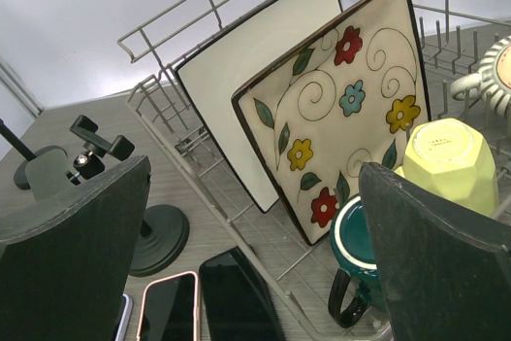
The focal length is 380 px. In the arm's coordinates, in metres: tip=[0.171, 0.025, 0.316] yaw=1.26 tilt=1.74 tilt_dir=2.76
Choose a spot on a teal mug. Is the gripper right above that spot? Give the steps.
Teal mug: at (349, 236)
Spot straight below the gripper: (337, 331)
Offset right in the image: about 0.018 m
Offset up in the image: about 0.080 m
Image right, in the arm's axes = (cos(yaw), sin(yaw)) = (cos(1.26), sin(1.26)) = (0.306, 0.952)
Image up, in the arm's axes = (-sin(yaw), cos(yaw)) = (-0.952, 0.306)
Move = offset right * image right + offset up * image up = 0.018 * (0.306, 0.952) + 0.080 * (-0.952, 0.306) = (-0.071, 0.042) m
Goal = tip + move = (0.171, 0.025) + (-0.071, 0.042) = (0.100, 0.067) m
Distance to move = sqrt((-0.071)^2 + 0.042^2) = 0.082 m
Lined up (within 0.02 m)? 0.082 >= 0.02, so no
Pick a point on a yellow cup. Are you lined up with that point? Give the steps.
Yellow cup: at (448, 160)
Spot straight below the gripper: (337, 331)
Offset right in the image: about 0.112 m
Offset up in the image: about 0.116 m
Image right, in the arm's axes = (cos(yaw), sin(yaw)) = (cos(1.26), sin(1.26)) = (0.306, 0.952)
Image up, in the arm's axes = (-sin(yaw), cos(yaw)) = (-0.952, 0.306)
Move = offset right * image right + offset up * image up = 0.112 * (0.306, 0.952) + 0.116 * (-0.952, 0.306) = (-0.076, 0.142) m
Goal = tip + move = (0.171, 0.025) + (-0.076, 0.142) = (0.095, 0.167) m
Distance to move = sqrt((-0.076)^2 + 0.142^2) = 0.161 m
Lined up (within 0.02 m)? 0.161 >= 0.02, so no
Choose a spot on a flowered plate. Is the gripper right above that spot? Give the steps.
Flowered plate: at (334, 105)
Spot straight below the gripper: (337, 331)
Offset right in the image: about 0.033 m
Offset up in the image: about 0.194 m
Image right, in the arm's axes = (cos(yaw), sin(yaw)) = (cos(1.26), sin(1.26)) = (0.306, 0.952)
Image up, in the arm's axes = (-sin(yaw), cos(yaw)) = (-0.952, 0.306)
Move = offset right * image right + offset up * image up = 0.033 * (0.306, 0.952) + 0.194 * (-0.952, 0.306) = (-0.175, 0.091) m
Goal = tip + move = (0.171, 0.025) + (-0.175, 0.091) = (-0.004, 0.116) m
Distance to move = sqrt((-0.175)^2 + 0.091^2) = 0.197 m
Lined up (within 0.02 m)? 0.197 >= 0.02, so no
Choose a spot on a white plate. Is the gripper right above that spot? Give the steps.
White plate: at (211, 75)
Spot straight below the gripper: (337, 331)
Offset right in the image: about -0.078 m
Offset up in the image: about 0.229 m
Image right, in the arm's axes = (cos(yaw), sin(yaw)) = (cos(1.26), sin(1.26)) = (0.306, 0.952)
Image up, in the arm's axes = (-sin(yaw), cos(yaw)) = (-0.952, 0.306)
Move = offset right * image right + offset up * image up = -0.078 * (0.306, 0.952) + 0.229 * (-0.952, 0.306) = (-0.242, -0.004) m
Goal = tip + move = (0.171, 0.025) + (-0.242, -0.004) = (-0.071, 0.021) m
Distance to move = sqrt((-0.242)^2 + (-0.004)^2) = 0.242 m
Lined up (within 0.02 m)? 0.242 >= 0.02, so no
